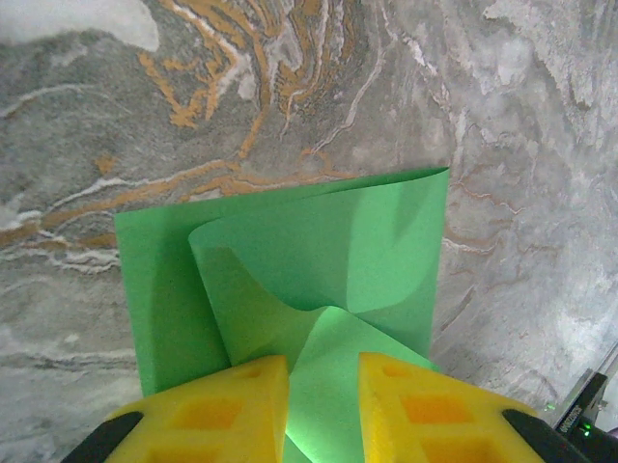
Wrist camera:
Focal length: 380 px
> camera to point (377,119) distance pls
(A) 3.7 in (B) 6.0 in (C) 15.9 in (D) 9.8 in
(A) 3.7 in
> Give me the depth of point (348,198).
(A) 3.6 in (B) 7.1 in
(A) 3.6 in
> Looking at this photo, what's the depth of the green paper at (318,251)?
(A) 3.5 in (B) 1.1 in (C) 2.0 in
(A) 3.5 in
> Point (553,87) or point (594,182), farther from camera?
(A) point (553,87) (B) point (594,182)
(B) point (594,182)
